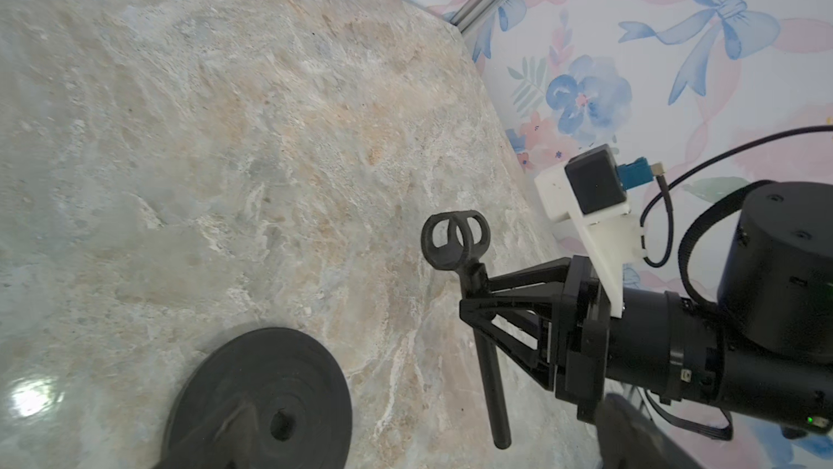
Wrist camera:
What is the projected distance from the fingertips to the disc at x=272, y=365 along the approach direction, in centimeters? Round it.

10

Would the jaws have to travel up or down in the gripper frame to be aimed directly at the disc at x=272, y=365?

down

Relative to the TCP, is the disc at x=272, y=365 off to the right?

no

